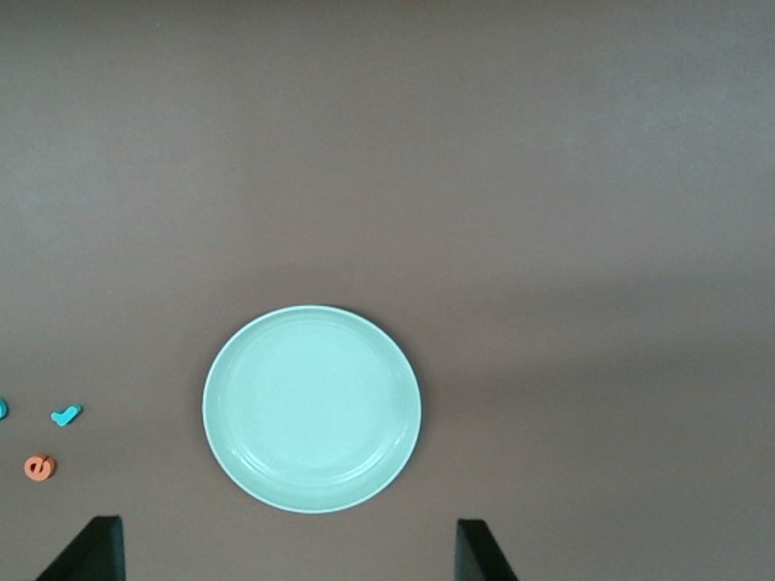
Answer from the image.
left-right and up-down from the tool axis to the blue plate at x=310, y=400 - 0.6 cm to the left, 5.3 cm down
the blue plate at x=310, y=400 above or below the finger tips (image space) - above
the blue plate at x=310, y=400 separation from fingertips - 37.1 cm
